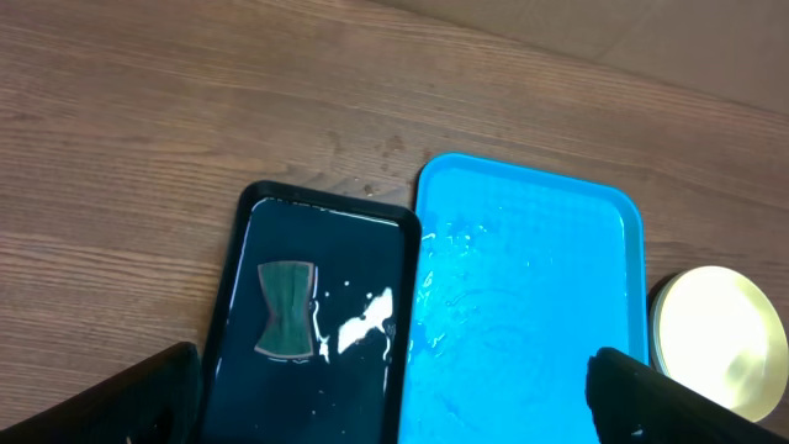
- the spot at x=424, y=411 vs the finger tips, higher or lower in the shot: lower
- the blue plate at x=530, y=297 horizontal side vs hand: right
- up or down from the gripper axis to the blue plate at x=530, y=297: down
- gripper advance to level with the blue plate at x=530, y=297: 31.3 centimeters
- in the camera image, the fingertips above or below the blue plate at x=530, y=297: below
